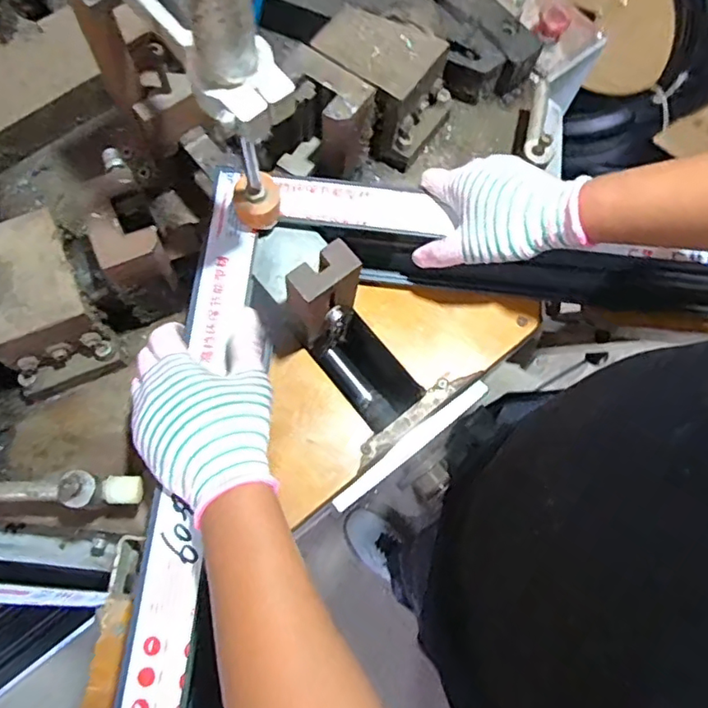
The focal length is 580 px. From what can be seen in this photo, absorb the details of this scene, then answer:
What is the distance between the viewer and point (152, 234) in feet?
1.467

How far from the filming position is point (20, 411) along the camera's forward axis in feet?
1.677

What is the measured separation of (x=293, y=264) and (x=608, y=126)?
47.29 inches

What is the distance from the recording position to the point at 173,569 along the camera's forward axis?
0.428 meters

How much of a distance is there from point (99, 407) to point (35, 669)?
1095 mm

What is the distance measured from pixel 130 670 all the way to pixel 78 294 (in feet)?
0.947

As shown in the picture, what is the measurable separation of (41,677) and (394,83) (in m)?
1.441

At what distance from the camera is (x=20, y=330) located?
44.7cm

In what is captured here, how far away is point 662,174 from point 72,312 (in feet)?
1.498

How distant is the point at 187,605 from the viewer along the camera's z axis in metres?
0.419

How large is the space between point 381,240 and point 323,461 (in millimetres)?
210

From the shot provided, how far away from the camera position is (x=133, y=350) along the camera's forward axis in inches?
21.54

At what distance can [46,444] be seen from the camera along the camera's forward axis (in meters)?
0.520

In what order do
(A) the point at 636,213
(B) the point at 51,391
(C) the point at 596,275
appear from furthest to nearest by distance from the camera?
(C) the point at 596,275, (B) the point at 51,391, (A) the point at 636,213

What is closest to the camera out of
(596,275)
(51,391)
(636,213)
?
(636,213)

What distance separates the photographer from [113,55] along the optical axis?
45.7cm

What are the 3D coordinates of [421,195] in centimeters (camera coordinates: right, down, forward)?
(6.1, -14.5, 53.2)

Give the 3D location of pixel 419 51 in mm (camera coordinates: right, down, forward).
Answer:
(61, -285, 551)

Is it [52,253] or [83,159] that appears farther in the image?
[83,159]

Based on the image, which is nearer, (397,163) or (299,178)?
(299,178)

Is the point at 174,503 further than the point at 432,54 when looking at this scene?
No

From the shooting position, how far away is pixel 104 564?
1.722 feet

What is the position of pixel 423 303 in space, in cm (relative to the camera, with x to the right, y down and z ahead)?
(6.8, -4.9, 57.5)
